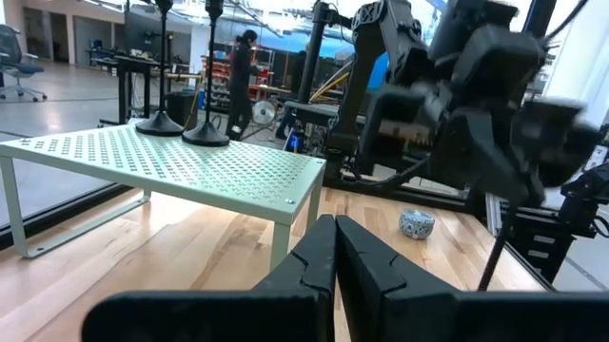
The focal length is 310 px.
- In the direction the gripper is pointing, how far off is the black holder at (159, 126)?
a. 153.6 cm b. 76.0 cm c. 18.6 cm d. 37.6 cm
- d. 37.6 cm
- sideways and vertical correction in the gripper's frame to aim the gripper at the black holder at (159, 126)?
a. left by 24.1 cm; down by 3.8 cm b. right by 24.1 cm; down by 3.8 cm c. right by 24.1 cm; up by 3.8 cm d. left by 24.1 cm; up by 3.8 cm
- a. left by 24.1 cm; down by 3.8 cm
